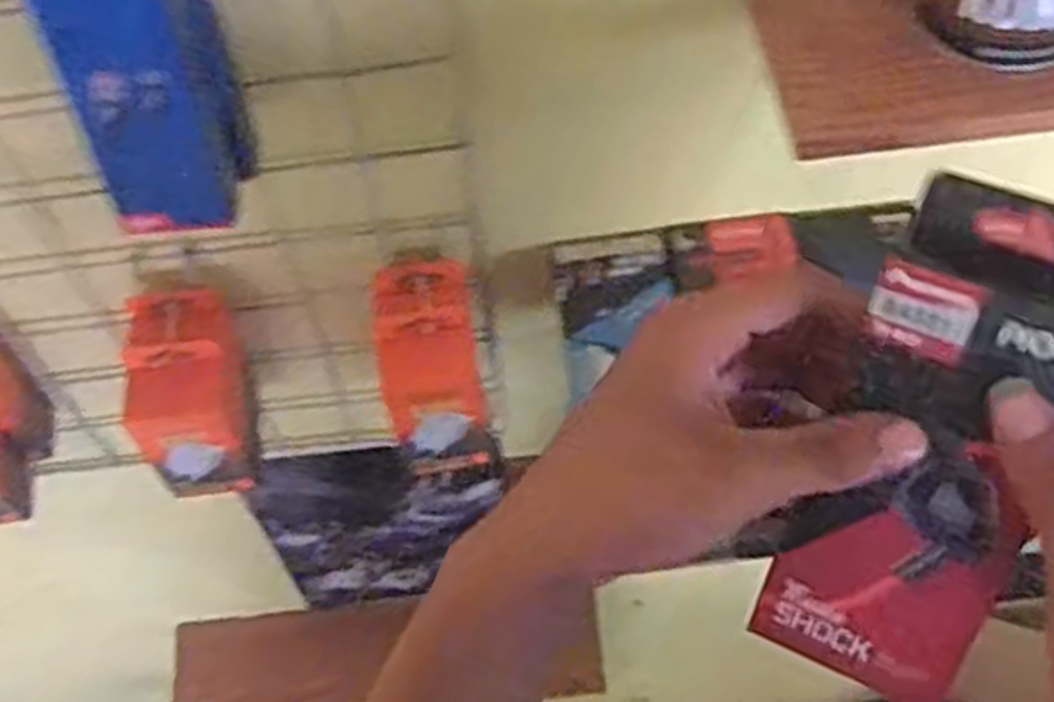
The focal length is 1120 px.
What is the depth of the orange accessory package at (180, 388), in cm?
65.7
